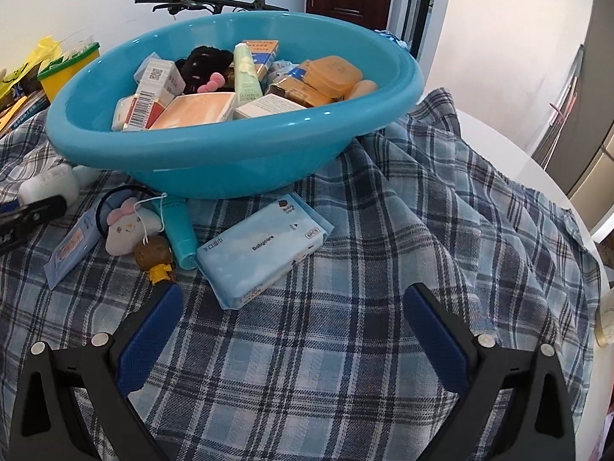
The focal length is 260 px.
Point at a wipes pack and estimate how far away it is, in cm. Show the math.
Position in the image: (246, 259)
Opposite edges: (244, 220), (283, 275)
Span in the image = √((283 - 244)² + (275 - 220)²) = 67 px
Real span ≈ 4.2 cm
Depth = focal length × real span / span in the image = 260 × 4.2 / 67 = 16.3 cm
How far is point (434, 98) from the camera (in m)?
0.264
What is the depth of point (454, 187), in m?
0.211
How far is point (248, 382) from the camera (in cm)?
12.2
